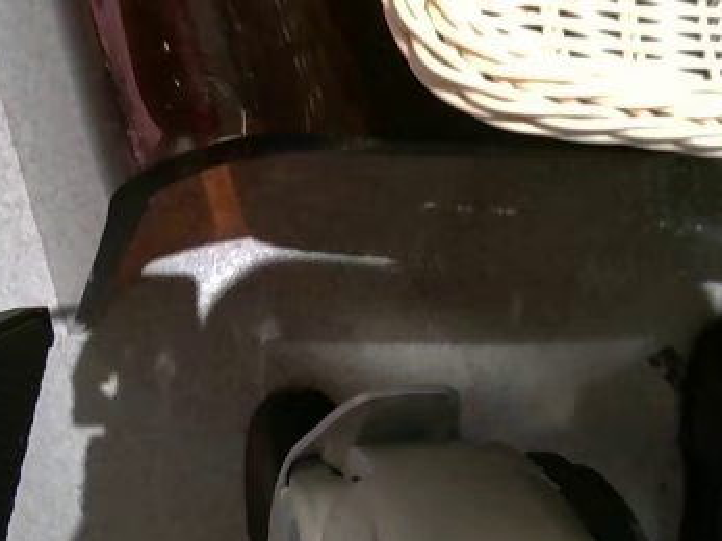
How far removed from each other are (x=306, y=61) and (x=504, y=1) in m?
0.064

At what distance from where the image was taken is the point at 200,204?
52.6 centimetres

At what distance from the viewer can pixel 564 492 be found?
223 mm

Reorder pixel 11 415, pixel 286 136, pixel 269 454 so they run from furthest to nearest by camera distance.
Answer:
pixel 269 454 → pixel 286 136 → pixel 11 415

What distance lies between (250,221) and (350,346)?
10.4 centimetres

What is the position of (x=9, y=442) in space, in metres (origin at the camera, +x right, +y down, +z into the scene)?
(-0.044, 0.022, 0.100)

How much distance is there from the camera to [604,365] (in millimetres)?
563

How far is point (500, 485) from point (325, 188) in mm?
356

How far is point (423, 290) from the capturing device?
0.549 meters

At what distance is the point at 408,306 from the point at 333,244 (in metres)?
0.064

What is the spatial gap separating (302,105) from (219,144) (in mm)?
22

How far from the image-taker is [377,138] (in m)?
0.195

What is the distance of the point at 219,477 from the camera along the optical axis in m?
0.512

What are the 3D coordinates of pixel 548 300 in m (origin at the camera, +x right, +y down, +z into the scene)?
(0.125, 0.020, 0.564)

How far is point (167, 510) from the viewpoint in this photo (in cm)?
50.4

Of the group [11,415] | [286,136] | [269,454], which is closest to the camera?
[11,415]

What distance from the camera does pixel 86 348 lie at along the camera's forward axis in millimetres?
502

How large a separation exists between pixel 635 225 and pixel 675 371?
103 millimetres

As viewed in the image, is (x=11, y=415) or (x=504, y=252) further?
(x=504, y=252)

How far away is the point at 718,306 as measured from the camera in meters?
0.584

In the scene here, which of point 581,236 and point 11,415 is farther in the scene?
point 581,236

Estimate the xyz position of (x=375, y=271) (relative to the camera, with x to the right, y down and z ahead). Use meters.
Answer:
(0.008, 0.001, 0.545)
